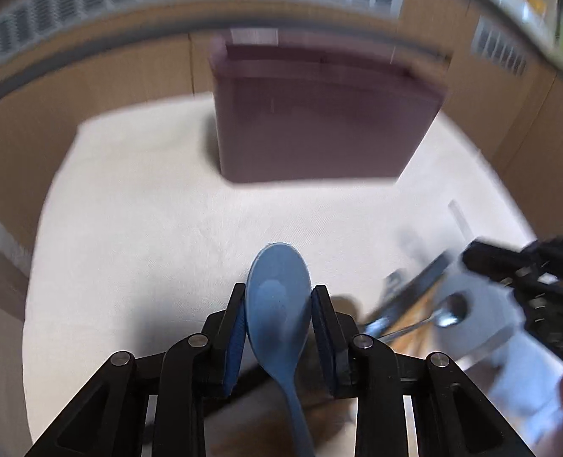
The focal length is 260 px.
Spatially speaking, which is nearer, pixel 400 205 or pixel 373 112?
pixel 373 112

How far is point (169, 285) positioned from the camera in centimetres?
15.9

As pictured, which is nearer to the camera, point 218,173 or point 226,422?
point 226,422

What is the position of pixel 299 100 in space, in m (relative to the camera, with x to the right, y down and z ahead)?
(0.012, -0.081, 0.152)

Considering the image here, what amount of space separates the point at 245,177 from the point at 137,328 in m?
0.14

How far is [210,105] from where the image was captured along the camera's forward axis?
0.955 ft

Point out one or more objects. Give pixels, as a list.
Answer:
- blue plastic spoon [278, 309]

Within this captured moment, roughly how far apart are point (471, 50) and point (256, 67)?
0.48m

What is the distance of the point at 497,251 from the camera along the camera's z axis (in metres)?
0.12

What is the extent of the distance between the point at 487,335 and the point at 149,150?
1.168 ft

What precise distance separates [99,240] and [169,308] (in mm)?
87

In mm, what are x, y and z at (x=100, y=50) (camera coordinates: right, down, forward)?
(-222, -217, 204)

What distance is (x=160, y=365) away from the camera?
6.6 centimetres

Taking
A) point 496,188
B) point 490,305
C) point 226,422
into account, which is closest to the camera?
point 226,422

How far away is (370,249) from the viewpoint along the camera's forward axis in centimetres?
19.0

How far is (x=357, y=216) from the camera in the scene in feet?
0.68

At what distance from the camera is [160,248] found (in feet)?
0.57

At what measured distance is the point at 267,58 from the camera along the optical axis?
183 mm
